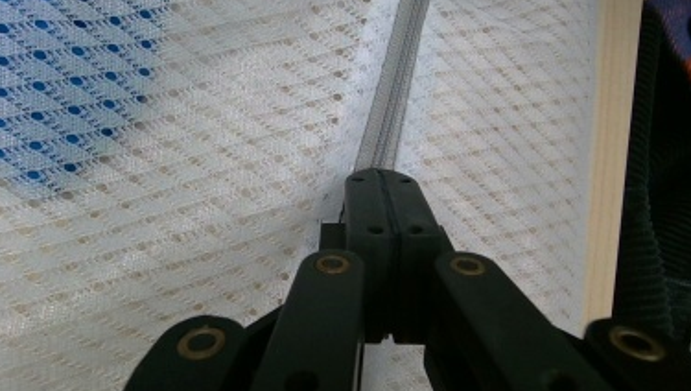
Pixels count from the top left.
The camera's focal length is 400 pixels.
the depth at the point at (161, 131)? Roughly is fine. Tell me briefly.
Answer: The scene depth at the point at (161, 131) is 10 centimetres.
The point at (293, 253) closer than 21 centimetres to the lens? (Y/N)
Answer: Y
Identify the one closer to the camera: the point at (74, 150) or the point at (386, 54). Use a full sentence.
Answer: Between the point at (74, 150) and the point at (386, 54), the one that comes first in depth is the point at (74, 150).
